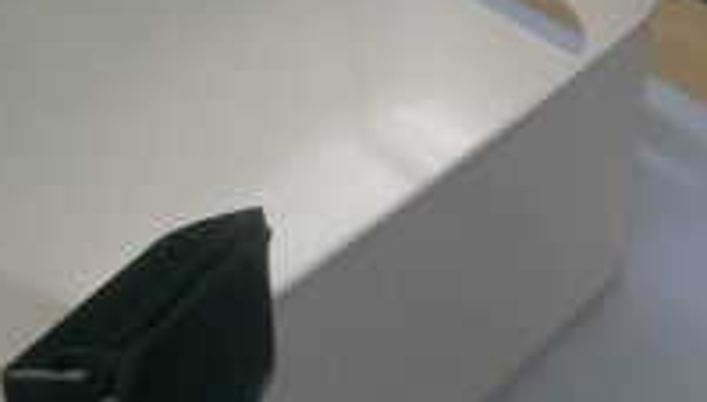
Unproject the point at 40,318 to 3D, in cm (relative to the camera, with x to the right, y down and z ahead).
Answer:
(-13.2, 5.1, 36.5)

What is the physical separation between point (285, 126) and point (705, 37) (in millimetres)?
261

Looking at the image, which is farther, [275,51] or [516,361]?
[275,51]

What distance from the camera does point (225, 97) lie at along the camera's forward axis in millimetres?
369

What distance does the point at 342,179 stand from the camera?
0.402 m

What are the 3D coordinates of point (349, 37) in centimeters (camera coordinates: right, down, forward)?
(0.0, -8.0, 38.7)

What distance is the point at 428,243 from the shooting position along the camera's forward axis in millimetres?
203

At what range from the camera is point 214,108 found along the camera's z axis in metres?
0.368

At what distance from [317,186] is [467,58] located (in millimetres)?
103

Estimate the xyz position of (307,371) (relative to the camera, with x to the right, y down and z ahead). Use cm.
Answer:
(-1.1, 4.3, 20.2)

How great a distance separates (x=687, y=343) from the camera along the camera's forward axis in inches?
11.69

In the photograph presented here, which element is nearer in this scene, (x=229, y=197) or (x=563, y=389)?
(x=563, y=389)

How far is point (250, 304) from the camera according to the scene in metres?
0.088

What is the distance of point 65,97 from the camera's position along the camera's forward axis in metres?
0.328

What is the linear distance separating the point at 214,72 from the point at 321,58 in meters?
0.055

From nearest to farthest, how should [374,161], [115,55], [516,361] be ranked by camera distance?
1. [516,361]
2. [115,55]
3. [374,161]

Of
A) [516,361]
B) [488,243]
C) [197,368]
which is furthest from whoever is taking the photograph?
[516,361]

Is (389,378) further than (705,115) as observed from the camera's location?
No

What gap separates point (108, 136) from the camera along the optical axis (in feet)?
1.135

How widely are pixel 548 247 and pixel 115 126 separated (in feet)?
0.630

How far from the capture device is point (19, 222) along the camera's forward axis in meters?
0.342

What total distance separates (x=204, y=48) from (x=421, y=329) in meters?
0.181

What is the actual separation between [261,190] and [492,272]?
0.613ft
